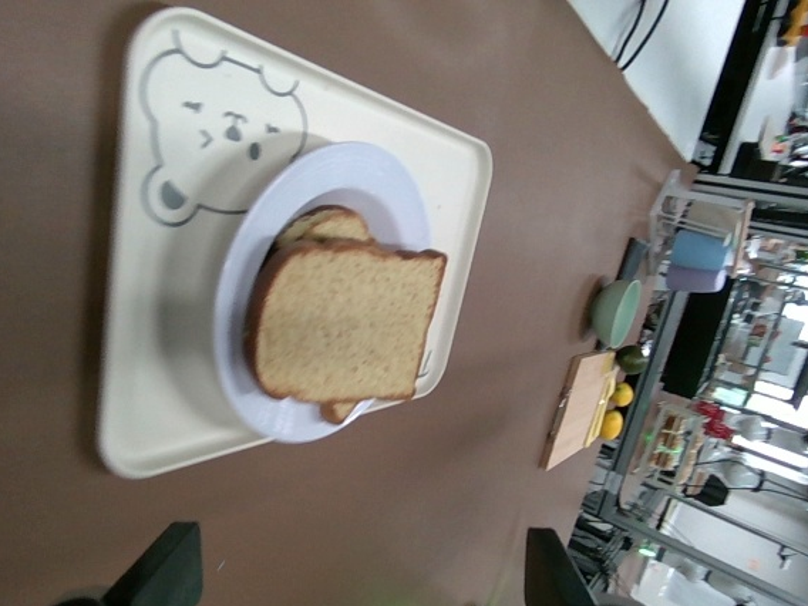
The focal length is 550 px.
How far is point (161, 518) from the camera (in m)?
0.377
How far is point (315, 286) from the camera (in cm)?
34.2
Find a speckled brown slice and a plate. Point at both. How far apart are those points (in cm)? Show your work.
Speckled brown slice: pixel (346, 320), depth ≈ 36.5 cm
Plate: pixel (366, 178), depth ≈ 39.3 cm
Gap in the image plane ≈ 10.4 cm
Depth gap = 39.3 − 36.5 = 2.8 cm
Straight-line distance = √(gap in the image plane² + depth gap²) = √(10.4² + 2.8²) = 10.8 cm
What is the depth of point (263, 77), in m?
0.332
